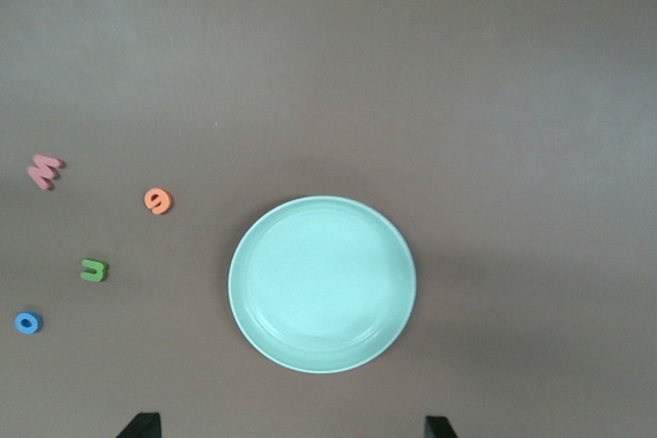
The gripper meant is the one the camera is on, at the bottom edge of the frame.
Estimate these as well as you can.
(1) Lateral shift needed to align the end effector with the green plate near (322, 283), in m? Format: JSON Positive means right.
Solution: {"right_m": 0.010}
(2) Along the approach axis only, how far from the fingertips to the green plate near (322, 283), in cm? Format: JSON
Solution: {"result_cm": 33.1}
